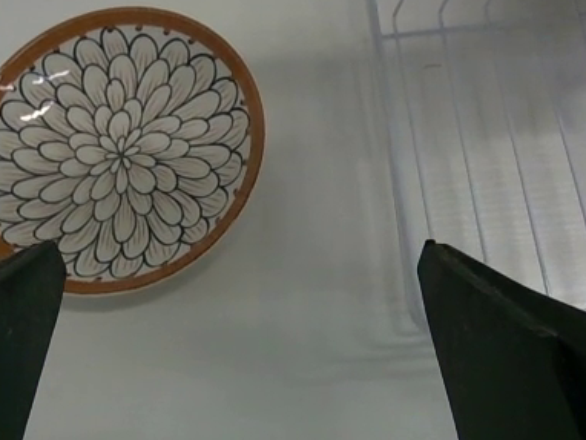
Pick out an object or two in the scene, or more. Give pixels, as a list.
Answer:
- rectangular see-through wire dish rack (505, 123)

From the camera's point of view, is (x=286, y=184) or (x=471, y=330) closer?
(x=471, y=330)

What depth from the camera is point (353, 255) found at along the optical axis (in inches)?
15.00

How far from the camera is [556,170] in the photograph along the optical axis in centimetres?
38.8

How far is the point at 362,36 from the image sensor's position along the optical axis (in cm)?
43.0

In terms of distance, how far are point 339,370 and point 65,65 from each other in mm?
282

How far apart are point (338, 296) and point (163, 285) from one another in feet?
0.363

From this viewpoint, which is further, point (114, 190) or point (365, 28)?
point (365, 28)

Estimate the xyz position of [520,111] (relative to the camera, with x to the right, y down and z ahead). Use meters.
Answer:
(0.151, -0.073, 0.403)

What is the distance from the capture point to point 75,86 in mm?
421

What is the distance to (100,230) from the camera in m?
0.390

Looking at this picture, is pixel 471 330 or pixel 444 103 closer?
pixel 471 330

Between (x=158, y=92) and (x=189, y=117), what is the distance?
31 mm

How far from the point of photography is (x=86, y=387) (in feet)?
1.206

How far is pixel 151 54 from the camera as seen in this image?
41.9 cm

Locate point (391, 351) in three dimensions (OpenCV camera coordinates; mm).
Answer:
(58, 77, 362)

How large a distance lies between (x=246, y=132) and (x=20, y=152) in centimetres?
15.9

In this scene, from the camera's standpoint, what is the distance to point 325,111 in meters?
0.413
